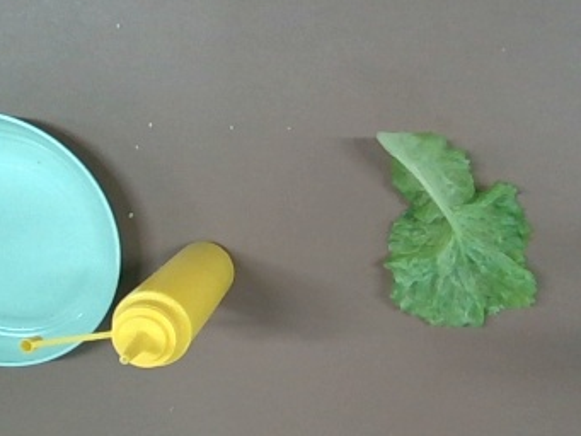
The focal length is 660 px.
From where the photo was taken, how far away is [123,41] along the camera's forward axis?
1.665 ft

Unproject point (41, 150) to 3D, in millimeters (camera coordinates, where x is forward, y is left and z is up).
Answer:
(521, 183, 49)

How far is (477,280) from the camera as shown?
0.49 m

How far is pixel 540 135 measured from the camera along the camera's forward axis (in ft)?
1.57

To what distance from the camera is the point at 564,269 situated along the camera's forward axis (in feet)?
1.62

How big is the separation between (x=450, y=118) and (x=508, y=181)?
2.55 inches

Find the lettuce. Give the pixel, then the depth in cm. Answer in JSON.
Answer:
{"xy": [454, 232], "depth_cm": 48.8}

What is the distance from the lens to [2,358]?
1.789 feet

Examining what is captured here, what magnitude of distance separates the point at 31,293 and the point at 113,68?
0.19 metres

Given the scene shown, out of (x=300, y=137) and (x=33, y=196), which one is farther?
(x=33, y=196)

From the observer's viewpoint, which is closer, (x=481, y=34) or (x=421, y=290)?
(x=481, y=34)

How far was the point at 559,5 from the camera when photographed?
0.46 metres

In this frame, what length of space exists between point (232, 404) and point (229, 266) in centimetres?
12.7

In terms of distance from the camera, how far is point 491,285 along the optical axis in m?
0.49

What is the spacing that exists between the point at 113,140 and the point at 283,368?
222 mm

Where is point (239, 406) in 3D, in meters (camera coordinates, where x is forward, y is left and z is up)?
(0.553, 0.042, -0.159)

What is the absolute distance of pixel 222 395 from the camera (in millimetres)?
553

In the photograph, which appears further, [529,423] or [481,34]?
[529,423]
